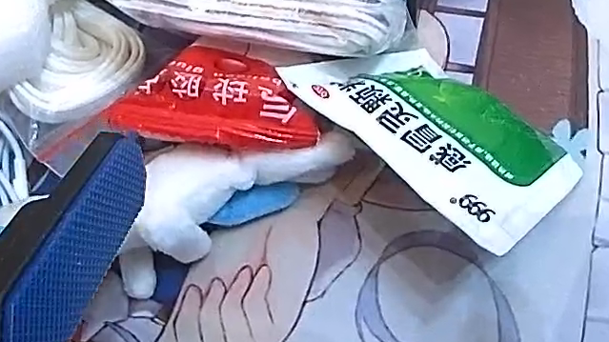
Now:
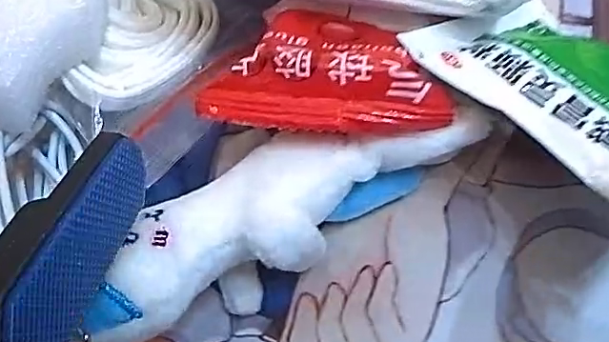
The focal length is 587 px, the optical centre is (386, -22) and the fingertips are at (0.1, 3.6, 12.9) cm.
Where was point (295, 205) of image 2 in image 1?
[181, 204]
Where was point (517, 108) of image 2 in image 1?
[372, 133]
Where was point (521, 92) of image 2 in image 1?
[377, 120]
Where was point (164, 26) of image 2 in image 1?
[99, 57]
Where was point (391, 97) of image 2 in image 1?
[263, 117]
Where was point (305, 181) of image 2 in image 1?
[191, 185]
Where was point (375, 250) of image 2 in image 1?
[255, 253]
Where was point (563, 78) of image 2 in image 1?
[417, 110]
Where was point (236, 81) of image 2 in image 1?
[140, 98]
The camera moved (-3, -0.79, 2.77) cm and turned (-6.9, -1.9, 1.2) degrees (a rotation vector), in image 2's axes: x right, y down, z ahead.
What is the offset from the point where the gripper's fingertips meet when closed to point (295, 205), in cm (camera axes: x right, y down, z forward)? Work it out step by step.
Match in image 1: (181, 204)
Lens distortion: too large to triangulate
Depth by eye ~ 12.7 cm
Right of the camera ~ -2.1 cm
Down from the camera ~ 5.2 cm
Offset = (right, down, depth) - fingertips = (-2.1, 5.2, 12.7) - (0.1, 3.6, 12.9) = (-2.2, 1.6, -0.2) cm
Would closing now pinch that exact spot? maybe
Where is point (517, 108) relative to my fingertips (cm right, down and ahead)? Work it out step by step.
Match in image 1: (372, 133)
Lens distortion: small
Without the rotation = (372, 133) rotated by (6.9, 1.9, -1.2) degrees = (394, 59)
Parallax in x = 394 - 517 = -123 px
Pixels from centre = 394 - 386 = 8 px
Depth = (focal length * move right - pixels from centre * move ahead) / parallax = (587 * (-3) - 8 * 2.77) / (-123) = (-1761 - 22.16) / (-123) = -1783.16 / (-123) = 14.5 cm
Right of the camera = (x - centre x) * depth / focal length = (517 - 386) * 14.5 / 587 = 3.2 cm
Down from the camera = (y - centre y) * depth / focal length = (108 - (-22)) * 14.5 / 587 = 3.2 cm
Offset = (right, down, depth) - fingertips = (3.2, 3.2, 14.5) - (0.1, 3.6, 12.9) = (3.1, -0.4, 1.6) cm
Would closing now pinch that exact spot? no
